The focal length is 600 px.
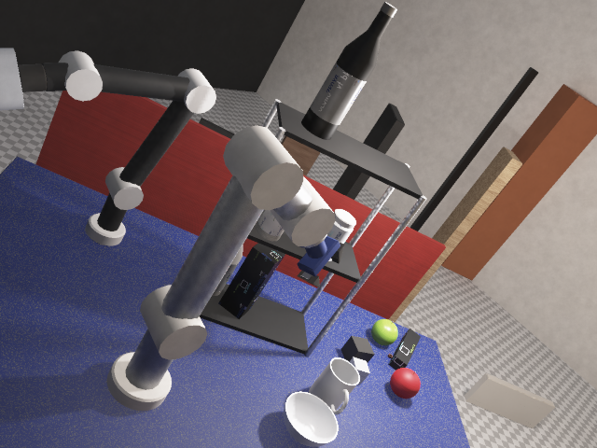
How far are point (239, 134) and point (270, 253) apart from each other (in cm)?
55.4

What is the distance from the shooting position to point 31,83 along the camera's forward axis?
1170 mm

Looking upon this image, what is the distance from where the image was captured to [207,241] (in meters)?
1.00

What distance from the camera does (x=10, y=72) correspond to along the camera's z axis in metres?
1.15

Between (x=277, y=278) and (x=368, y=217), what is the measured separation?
0.40m

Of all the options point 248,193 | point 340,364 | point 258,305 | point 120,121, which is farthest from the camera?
point 120,121

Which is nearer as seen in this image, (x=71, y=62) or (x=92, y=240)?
(x=71, y=62)

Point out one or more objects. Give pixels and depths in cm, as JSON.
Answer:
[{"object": "block", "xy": [357, 349], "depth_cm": 160.3}, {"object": "box", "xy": [251, 279], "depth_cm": 147.5}, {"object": "mug", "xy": [334, 386], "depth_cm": 139.3}, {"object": "bowl", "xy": [310, 419], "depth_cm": 137.2}]

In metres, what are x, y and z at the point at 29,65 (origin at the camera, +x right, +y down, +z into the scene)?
(-0.530, -0.311, 1.173)

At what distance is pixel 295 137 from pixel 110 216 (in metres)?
0.54

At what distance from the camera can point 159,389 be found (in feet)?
3.88

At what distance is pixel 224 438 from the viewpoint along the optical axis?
3.990 feet

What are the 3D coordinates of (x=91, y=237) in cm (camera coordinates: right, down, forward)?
(-51.6, 3.4, 149.0)

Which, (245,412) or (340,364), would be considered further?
(340,364)

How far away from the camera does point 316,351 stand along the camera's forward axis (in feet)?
5.26

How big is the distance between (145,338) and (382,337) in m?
0.83

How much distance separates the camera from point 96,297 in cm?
134.8

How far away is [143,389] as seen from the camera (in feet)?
3.82
